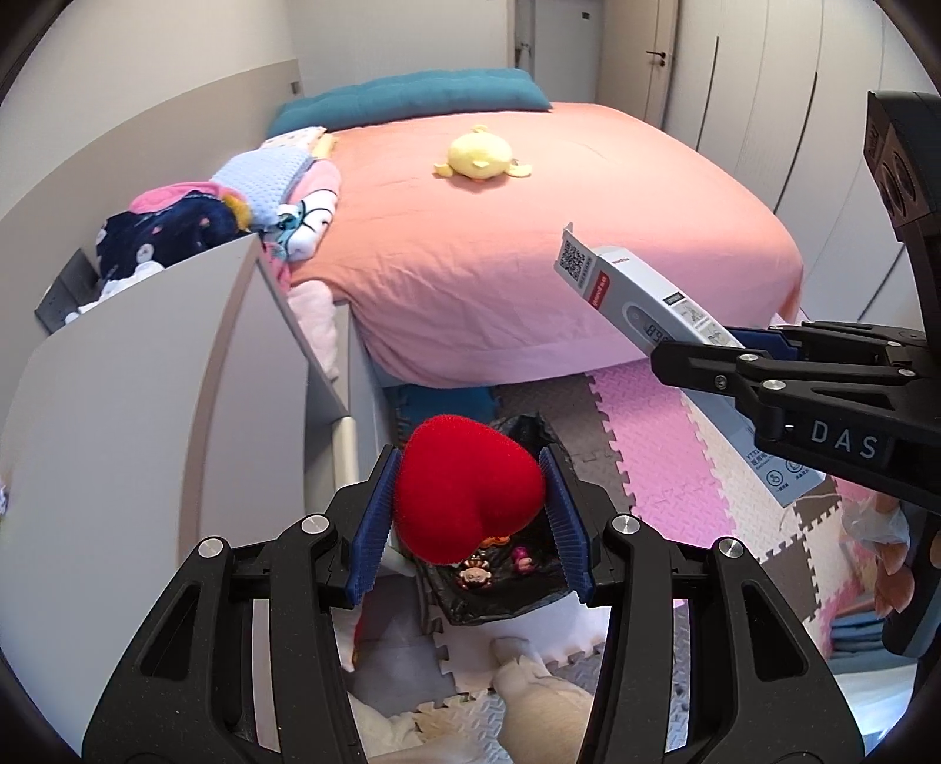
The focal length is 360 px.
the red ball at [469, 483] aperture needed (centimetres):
4.3
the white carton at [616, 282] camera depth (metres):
0.147
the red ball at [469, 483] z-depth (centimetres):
9.7
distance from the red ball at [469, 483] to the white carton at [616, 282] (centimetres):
10.7
